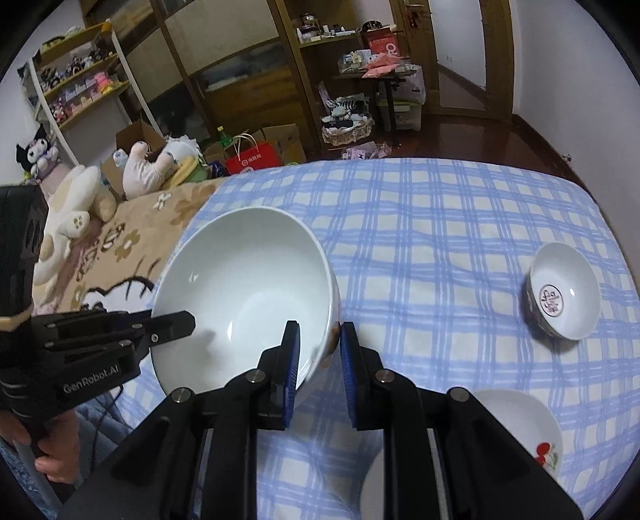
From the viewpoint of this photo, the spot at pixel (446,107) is 143.4 cm away.
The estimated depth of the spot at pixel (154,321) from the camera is 12.9 cm.
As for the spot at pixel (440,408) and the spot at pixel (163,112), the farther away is the spot at pixel (163,112).
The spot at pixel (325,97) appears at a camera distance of 120.9 cm.
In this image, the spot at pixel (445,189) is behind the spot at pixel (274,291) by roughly 16.4 cm.
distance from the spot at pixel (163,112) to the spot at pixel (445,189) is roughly 194.7 cm
